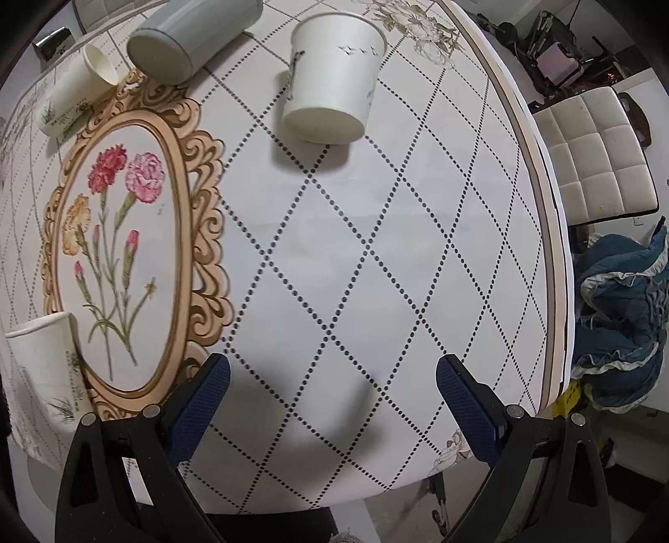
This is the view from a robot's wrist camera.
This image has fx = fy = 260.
what is distance between point (x=376, y=152) and point (x=276, y=418)
In cm, please. Answer in JSON.
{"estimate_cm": 21.6}

I want to know how far point (x=276, y=418) is from the camera. In cm, please. Answer in JSON.
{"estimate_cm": 16.8}

Estimate the distance from the camera to point (x=466, y=276). In cm, please. Answer in JSON.
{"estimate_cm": 19.3}

distance from camera to point (x=161, y=106)? In cm, please. Answer in JSON.
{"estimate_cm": 15.0}

Camera-to-point (x=362, y=465) range? In cm, please. Answer in JSON.
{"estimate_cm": 17.9}

Depth comparison between point (x=460, y=224) and point (x=240, y=360): which is farther? Answer in JSON.
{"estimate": "point (x=460, y=224)"}

Quick one: depth of point (x=376, y=152)? In cm, please. Answer in JSON.
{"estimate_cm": 18.1}

